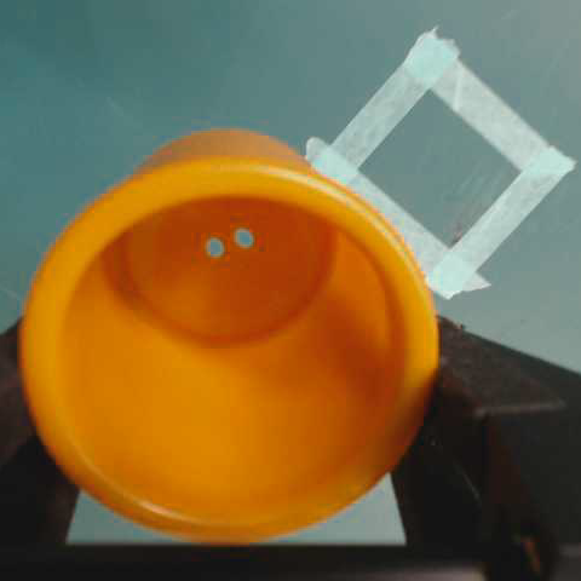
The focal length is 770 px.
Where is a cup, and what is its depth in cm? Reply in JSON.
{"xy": [231, 364], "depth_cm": 15.6}
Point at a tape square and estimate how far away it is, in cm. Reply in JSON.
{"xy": [455, 170], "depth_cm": 24.9}
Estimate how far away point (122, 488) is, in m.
0.116
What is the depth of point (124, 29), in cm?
23.3
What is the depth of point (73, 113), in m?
0.238
